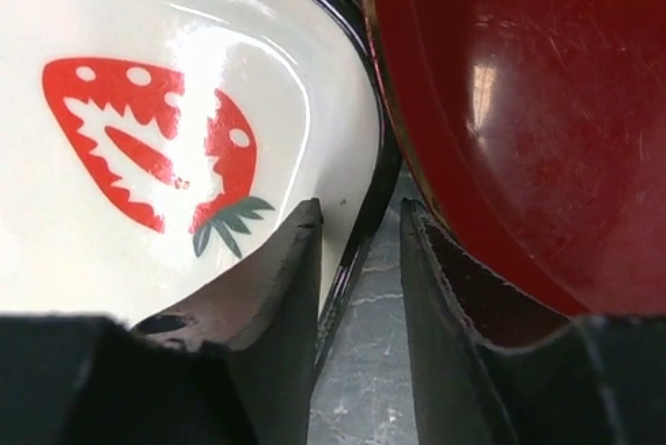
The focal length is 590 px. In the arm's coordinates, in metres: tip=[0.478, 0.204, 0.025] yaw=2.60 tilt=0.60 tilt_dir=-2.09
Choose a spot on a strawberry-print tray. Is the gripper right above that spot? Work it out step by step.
Strawberry-print tray: pixel (87, 94)
Going straight down, the gripper lands at: (362, 202)
Error right in the picture ≈ -0.073 m
Error up in the picture ≈ 0.028 m
Picture right, in the arm's axes = (cos(yaw), sin(yaw)) = (cos(2.60), sin(2.60)) = (-0.857, 0.516)
Picture up, in the arm's axes = (-sin(yaw), cos(yaw)) = (-0.516, -0.857)
Move = error right × picture right + error up × picture up = -0.073 × (-0.857, 0.516) + 0.028 × (-0.516, -0.857) = (0.048, -0.062) m
Target = tip + move = (0.478, 0.204) + (0.048, -0.062) = (0.526, 0.142) m
Length of the move = √(0.048² + (-0.062)²) = 0.078 m
Lined up (within 0.02 m)? 0.078 ≥ 0.02, so no
